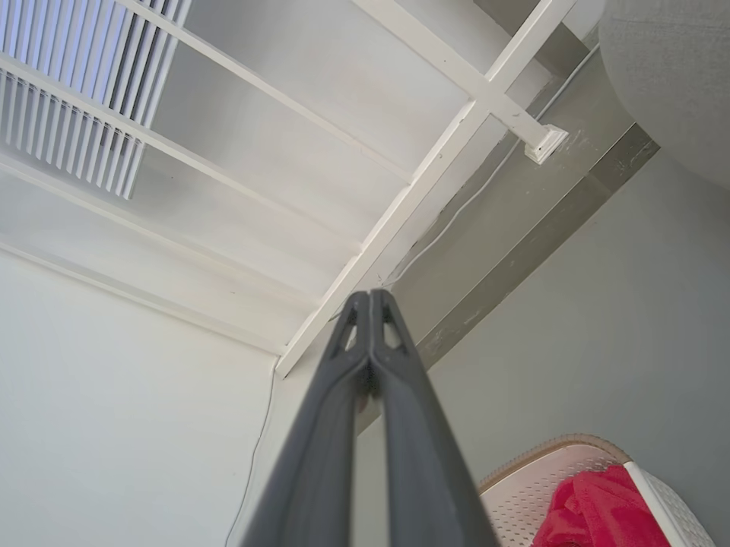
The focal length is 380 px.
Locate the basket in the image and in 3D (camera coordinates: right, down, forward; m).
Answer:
[525,491], at (0.187, 0.255, 0.434)

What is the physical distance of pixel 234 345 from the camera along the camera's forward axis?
0.986m

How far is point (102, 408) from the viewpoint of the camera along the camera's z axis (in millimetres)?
850

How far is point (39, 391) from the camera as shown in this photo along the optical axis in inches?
31.45

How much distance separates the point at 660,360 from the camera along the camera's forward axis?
458 millimetres

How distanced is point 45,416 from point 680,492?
44.54 inches

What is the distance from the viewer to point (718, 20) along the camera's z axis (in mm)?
231

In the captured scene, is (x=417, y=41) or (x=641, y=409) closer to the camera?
(x=641, y=409)

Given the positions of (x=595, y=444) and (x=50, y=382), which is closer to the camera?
(x=595, y=444)

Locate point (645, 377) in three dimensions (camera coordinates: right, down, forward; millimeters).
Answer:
(350, 130, 464)

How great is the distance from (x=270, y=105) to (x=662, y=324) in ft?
2.798

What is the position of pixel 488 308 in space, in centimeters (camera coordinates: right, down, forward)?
(24.7, 7.1, 75.0)

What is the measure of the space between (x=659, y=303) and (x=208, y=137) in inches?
37.38

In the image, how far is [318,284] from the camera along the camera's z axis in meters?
1.123

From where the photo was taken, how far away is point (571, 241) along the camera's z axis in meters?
0.655

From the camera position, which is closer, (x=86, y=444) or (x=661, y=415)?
(x=661, y=415)

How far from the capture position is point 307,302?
2.958 ft

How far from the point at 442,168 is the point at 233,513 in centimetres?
99.9
